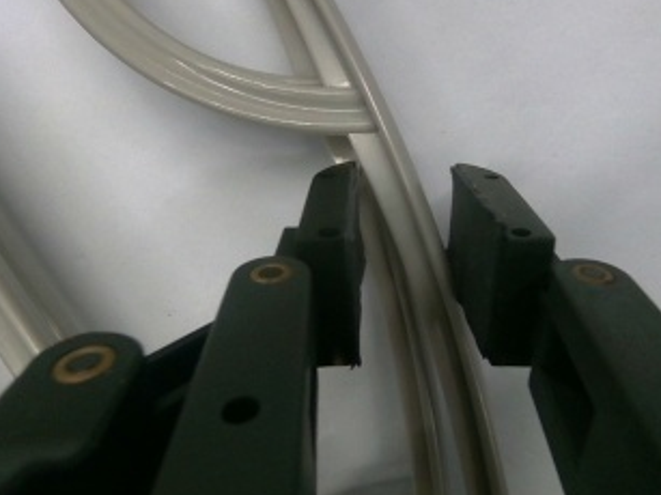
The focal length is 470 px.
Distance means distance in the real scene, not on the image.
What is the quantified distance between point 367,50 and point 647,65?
0.221 feet

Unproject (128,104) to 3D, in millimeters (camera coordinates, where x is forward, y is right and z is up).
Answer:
(125, -51, 37)

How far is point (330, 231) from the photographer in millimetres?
82

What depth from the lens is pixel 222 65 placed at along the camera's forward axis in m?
0.10

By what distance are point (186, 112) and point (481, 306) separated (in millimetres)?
87

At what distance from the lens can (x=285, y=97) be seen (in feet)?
0.32

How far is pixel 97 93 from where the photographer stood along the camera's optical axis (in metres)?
0.13

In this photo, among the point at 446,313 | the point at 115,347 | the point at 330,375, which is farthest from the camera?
the point at 330,375

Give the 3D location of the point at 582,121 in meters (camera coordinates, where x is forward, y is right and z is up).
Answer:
(0.107, 0.061, 0.031)

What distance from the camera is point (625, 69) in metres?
0.10

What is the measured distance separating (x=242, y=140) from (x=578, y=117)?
0.08 metres

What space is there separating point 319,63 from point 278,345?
0.07m

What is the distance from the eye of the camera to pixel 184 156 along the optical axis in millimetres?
124

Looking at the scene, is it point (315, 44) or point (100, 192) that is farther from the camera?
point (100, 192)

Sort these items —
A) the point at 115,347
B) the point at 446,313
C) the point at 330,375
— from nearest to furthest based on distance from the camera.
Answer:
1. the point at 115,347
2. the point at 446,313
3. the point at 330,375

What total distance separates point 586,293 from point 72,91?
0.425 ft

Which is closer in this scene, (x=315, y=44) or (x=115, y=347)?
(x=115, y=347)

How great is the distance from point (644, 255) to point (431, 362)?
0.06 m

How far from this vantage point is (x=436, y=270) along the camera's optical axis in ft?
0.33

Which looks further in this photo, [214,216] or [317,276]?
[214,216]

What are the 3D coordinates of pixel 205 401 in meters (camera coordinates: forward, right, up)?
(0.055, -0.014, -0.018)

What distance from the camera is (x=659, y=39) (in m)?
0.10

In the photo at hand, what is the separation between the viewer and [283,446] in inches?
1.94
